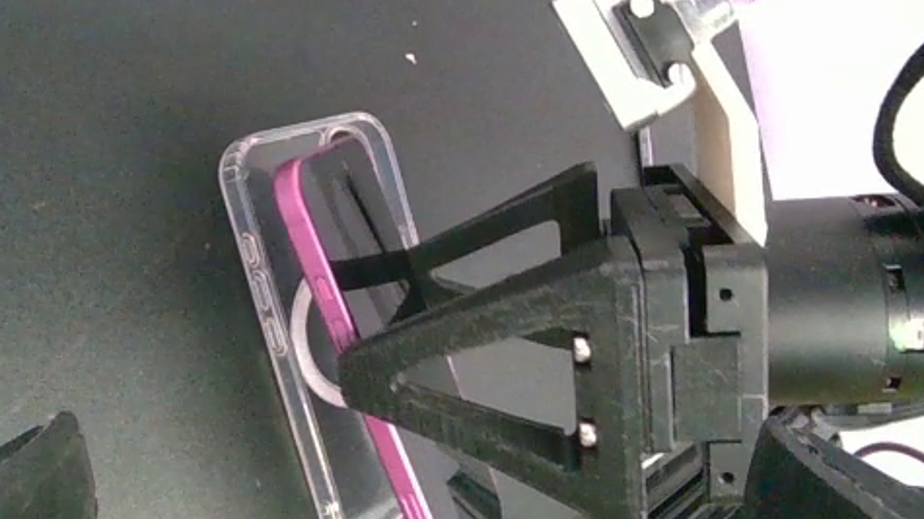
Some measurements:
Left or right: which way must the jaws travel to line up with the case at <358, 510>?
left
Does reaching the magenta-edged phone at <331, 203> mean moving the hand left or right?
left
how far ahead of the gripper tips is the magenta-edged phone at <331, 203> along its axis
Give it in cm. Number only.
13.1
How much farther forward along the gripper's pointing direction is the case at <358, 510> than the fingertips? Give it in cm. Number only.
12.3
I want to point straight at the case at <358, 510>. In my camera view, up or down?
down
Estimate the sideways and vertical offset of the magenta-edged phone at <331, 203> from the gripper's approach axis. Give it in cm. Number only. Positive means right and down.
(-2.7, 2.6)
